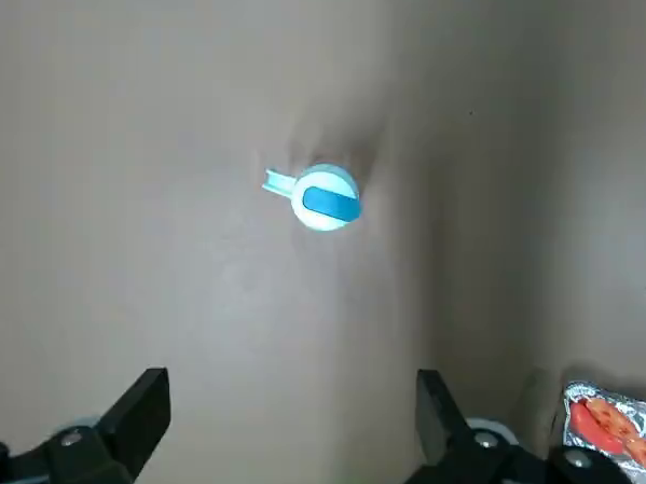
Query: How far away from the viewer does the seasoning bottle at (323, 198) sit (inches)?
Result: 15.0 inches
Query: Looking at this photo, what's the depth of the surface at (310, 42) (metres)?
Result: 0.542 metres
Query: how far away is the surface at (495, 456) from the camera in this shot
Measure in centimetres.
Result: 9.1 centimetres
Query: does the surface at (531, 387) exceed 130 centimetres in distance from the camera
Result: no
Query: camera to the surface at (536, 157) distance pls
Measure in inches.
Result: 22.1 inches
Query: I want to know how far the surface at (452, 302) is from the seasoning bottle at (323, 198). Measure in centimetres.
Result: 31.3 centimetres
